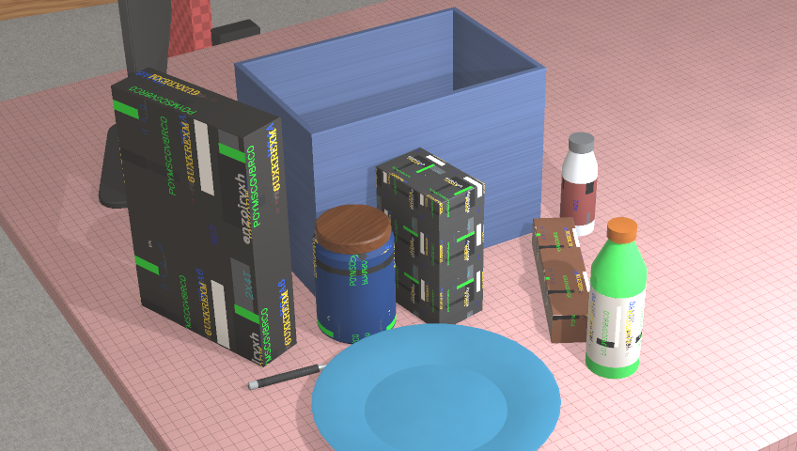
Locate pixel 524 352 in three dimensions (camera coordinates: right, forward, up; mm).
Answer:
(134, 1545, -135)

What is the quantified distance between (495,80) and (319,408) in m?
0.429

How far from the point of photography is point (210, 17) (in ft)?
12.858

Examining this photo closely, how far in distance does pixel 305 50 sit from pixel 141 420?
1.593 ft

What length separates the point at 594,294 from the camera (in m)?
1.494

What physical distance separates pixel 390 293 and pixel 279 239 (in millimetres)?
147

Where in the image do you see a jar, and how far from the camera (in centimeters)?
[354,272], 153.5 centimeters

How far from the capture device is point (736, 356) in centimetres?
156.2

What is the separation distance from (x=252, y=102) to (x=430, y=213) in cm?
27.5

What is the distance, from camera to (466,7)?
234.4 cm

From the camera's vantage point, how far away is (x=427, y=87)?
1839mm

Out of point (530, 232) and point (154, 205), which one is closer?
point (154, 205)

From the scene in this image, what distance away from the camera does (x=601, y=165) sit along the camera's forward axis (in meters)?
1.909

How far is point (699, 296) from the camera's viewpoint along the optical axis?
1656mm

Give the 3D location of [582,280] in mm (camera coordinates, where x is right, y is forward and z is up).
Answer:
(204, 1620, -61)

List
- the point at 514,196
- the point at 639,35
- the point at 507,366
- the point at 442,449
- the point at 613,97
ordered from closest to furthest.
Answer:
the point at 442,449 → the point at 507,366 → the point at 514,196 → the point at 613,97 → the point at 639,35

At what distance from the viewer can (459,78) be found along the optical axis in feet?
6.033

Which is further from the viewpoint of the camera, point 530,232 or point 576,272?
point 530,232
